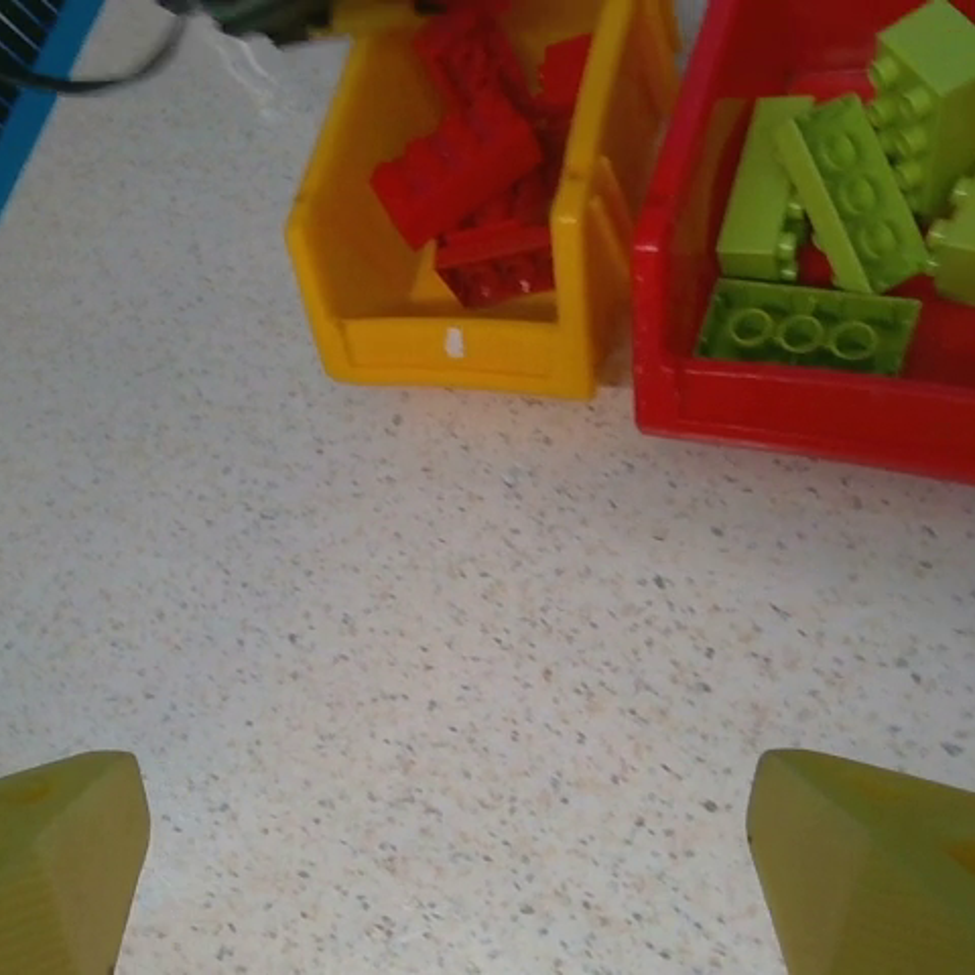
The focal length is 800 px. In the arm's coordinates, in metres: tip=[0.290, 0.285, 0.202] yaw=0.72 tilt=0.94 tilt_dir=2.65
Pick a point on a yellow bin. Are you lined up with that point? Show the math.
Yellow bin: at (386, 319)
Going straight down, the gripper lands at: (701, 812)
Error right in the image ≈ -0.090 m
Error up in the image ≈ 0.181 m
Image right, in the arm's axes = (cos(yaw), sin(yaw)) = (cos(0.72), sin(0.72)) = (0.752, 0.659)
Image up, in the arm's axes = (-sin(yaw), cos(yaw)) = (-0.659, 0.752)
Move = error right × image right + error up × image up = -0.090 × (0.752, 0.659) + 0.181 × (-0.659, 0.752) = (-0.187, 0.077) m
Target = tip + move = (0.290, 0.285) + (-0.187, 0.077) = (0.103, 0.362) m
Length of the move = √((-0.187)² + 0.077²) = 0.202 m
Lined up (within 0.02 m)? 0.202 ≥ 0.02, so no
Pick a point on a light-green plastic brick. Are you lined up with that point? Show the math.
Light-green plastic brick: at (762, 234)
Going straight down, the gripper lands at: (701, 812)
Error right in the image ≈ 0.049 m
Error up in the image ≈ 0.179 m
Image right, in the arm's axes = (cos(yaw), sin(yaw)) = (cos(0.72), sin(0.72)) = (0.752, 0.659)
Image up, in the arm's axes = (-sin(yaw), cos(yaw)) = (-0.659, 0.752)
Move = error right × image right + error up × image up = 0.049 × (0.752, 0.659) + 0.179 × (-0.659, 0.752) = (-0.081, 0.167) m
Target = tip + move = (0.290, 0.285) + (-0.081, 0.167) = (0.209, 0.452) m
Length of the move = √((-0.081)² + 0.167²) = 0.186 m
Lined up (within 0.02 m)? 0.186 ≥ 0.02, so no
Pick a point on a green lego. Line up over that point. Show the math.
Green lego: at (866, 232)
Going straight down, the gripper lands at: (701, 812)
Error right in the image ≈ 0.080 m
Error up in the image ≈ 0.173 m
Image right, in the arm's axes = (cos(yaw), sin(yaw)) = (cos(0.72), sin(0.72)) = (0.752, 0.659)
Image up, in the arm's axes = (-sin(yaw), cos(yaw)) = (-0.659, 0.752)
Move = error right × image right + error up × image up = 0.080 × (0.752, 0.659) + 0.173 × (-0.659, 0.752) = (-0.054, 0.183) m
Target = tip + move = (0.290, 0.285) + (-0.054, 0.183) = (0.236, 0.468) m
Length of the move = √((-0.054)² + 0.183²) = 0.191 m
Already lined up (within 0.02 m)? 0.191 ≥ 0.02, so no
